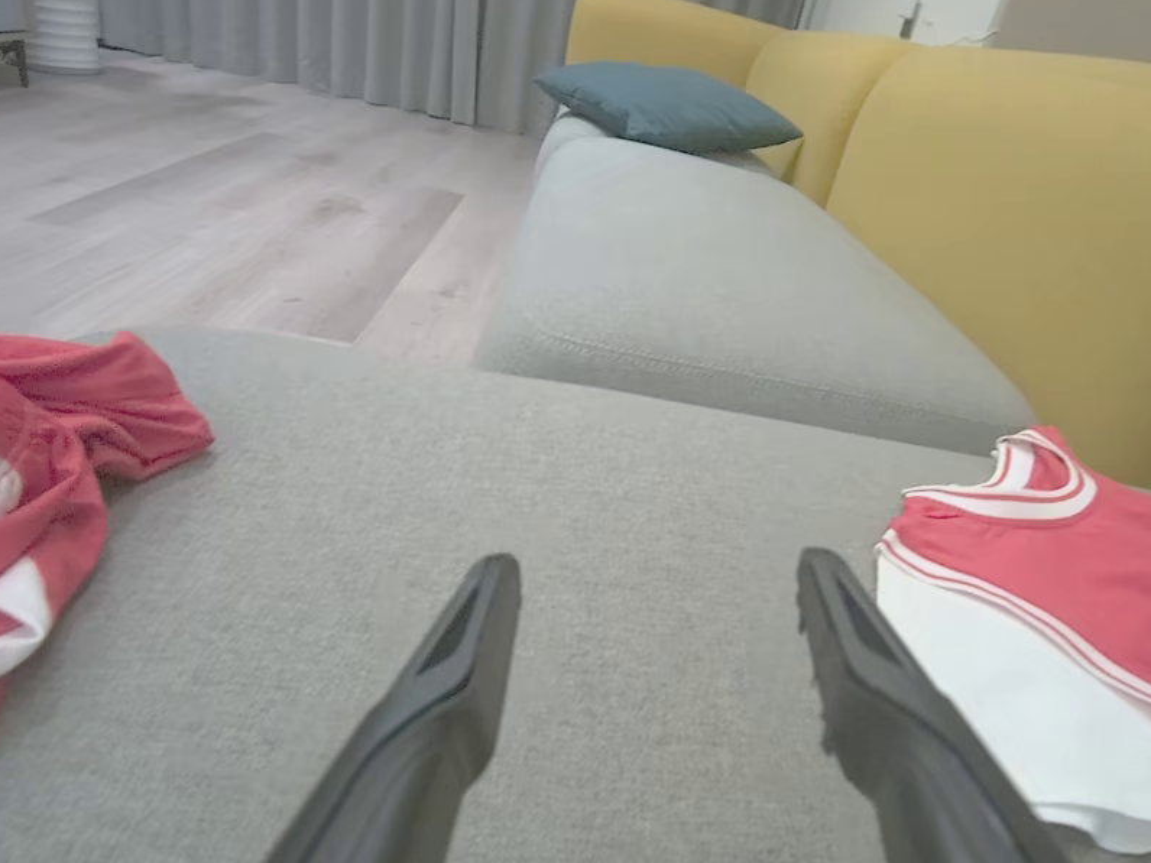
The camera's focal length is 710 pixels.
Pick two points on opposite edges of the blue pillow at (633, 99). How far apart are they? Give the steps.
Actual size: about 64.3 cm
Endpoints: (536, 80), (800, 133)
Size in the image = sqrt((800 - 536)^2 + (133 - 80)^2) = 269 px
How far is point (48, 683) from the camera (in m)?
0.195
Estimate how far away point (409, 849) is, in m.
0.067
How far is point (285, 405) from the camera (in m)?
0.343
